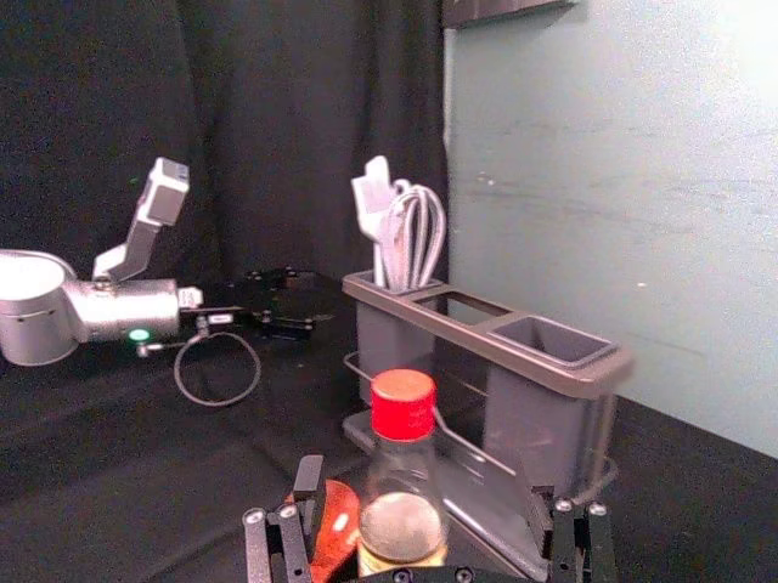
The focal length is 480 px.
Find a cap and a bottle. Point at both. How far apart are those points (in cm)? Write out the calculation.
Cap: pixel (404, 394), depth: about 22.0 cm
Bottle: pixel (404, 521), depth: about 21.9 cm
Gap in the image plane: about 5.9 cm
Depth gap = 22.0 - 21.9 = 0.1 cm
Total distance = sqrt(gap in the image plane^2 + depth gap^2) = sqrt(5.9^2 + 0.1^2) = 5.9 cm
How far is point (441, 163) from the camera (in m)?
1.019
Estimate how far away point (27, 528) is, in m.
0.359
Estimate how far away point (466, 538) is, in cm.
35.1
